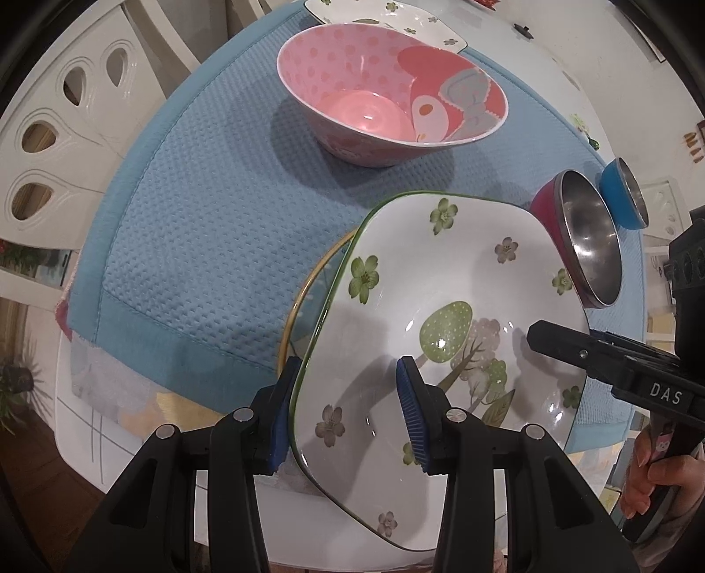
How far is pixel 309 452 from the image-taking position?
0.09 m

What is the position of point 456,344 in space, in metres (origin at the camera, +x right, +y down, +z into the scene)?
(0.057, 0.027, 0.136)

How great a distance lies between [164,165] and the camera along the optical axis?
0.474 feet

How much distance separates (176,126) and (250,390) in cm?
20.1

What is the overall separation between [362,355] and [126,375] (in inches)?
6.04

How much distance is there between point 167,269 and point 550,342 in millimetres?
231

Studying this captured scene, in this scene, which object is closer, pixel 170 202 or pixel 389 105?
pixel 170 202

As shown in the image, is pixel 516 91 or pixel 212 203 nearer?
pixel 212 203

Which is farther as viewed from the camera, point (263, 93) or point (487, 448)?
point (263, 93)

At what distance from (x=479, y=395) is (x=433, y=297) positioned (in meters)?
0.07

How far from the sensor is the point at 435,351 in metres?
0.13

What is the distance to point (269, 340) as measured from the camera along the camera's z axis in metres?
0.15

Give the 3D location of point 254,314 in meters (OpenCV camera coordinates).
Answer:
(-0.055, 0.012, 0.149)

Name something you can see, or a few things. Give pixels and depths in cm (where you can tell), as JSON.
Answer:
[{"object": "floral plate", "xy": [441, 309], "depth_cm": 13.5}, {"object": "blue mat", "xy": [198, 221], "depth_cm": 14.8}, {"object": "gold-rimmed plate", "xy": [304, 291]}]

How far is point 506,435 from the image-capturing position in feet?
0.21

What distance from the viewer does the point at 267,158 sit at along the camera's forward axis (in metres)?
0.16

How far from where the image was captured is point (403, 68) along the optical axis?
0.508 ft

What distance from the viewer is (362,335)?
115 mm
